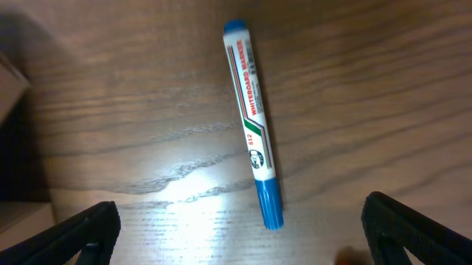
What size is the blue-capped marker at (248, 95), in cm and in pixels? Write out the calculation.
Physical span ~ 13.9 cm
Endpoints: (232, 20), (278, 228)
Span in pixels = sqrt((278 - 232)**2 + (228 - 20)**2) = 213 px
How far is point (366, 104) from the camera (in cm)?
15.3
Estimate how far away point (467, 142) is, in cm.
15.3
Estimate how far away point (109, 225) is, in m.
0.078
